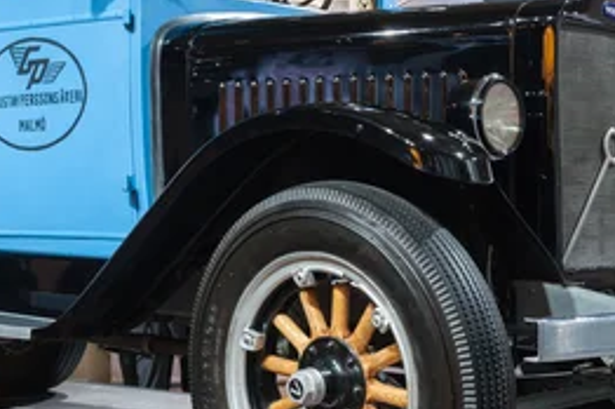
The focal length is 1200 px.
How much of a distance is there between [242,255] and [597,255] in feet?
3.00

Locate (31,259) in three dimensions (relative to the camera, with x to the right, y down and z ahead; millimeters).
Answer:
(-841, 168, 3619)

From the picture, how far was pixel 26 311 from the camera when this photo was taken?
3623 millimetres

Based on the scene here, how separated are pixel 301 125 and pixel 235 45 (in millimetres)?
695

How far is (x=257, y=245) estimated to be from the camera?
8.51 ft

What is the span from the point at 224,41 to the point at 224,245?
76 cm

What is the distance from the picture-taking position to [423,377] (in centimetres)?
231

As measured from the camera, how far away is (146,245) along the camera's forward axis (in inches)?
117

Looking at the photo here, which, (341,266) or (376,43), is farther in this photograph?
(376,43)

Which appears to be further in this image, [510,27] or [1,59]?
[1,59]

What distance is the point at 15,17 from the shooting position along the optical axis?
3547mm

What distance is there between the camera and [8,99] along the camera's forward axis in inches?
141

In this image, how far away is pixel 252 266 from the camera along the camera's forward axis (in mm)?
2597

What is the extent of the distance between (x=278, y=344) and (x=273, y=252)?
23 cm

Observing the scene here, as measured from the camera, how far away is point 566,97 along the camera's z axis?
9.33 feet

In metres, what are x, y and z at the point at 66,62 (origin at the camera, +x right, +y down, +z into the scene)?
(-0.70, -0.41, 3.41)

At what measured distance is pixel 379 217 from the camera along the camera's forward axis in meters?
2.40

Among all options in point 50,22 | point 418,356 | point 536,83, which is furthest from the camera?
point 50,22

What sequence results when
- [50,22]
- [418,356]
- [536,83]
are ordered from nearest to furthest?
[418,356] < [536,83] < [50,22]

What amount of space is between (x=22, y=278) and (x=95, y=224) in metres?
0.39

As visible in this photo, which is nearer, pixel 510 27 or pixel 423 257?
pixel 423 257

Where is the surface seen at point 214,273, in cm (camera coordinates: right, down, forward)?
(-21, 15, 266)

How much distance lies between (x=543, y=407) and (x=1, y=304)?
1779 millimetres
